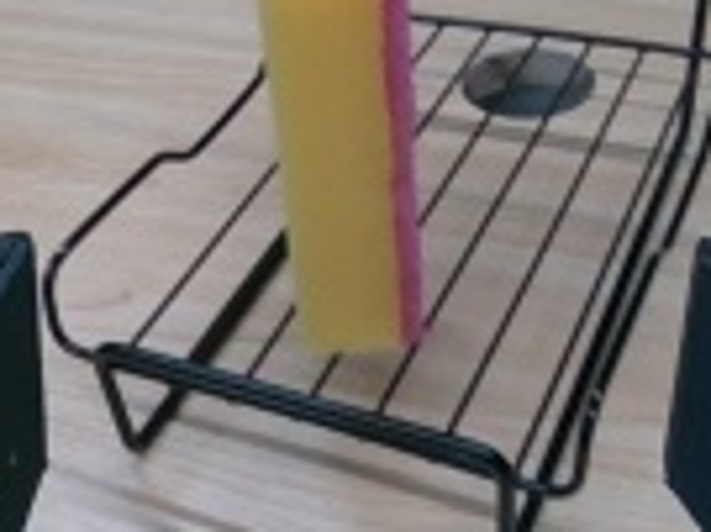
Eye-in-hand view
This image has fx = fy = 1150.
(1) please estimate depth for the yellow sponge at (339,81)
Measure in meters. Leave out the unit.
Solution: 0.238
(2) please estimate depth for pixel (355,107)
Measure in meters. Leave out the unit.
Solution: 0.242
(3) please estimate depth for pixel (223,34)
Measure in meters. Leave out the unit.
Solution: 0.499
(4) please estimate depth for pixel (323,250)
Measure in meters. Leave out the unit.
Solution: 0.267
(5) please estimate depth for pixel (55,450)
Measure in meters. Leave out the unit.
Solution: 0.321
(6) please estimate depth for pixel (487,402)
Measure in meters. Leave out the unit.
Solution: 0.321
